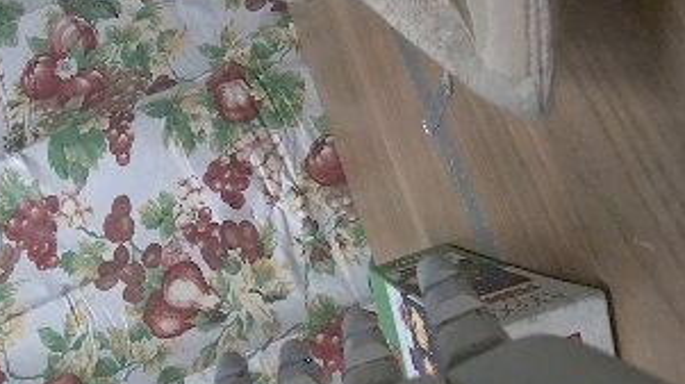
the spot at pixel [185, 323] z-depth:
0.545 m
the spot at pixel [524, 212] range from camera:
0.267 m
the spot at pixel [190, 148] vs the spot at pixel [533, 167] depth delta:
0.365 m
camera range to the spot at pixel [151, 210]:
0.595 m
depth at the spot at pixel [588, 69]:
0.208 m
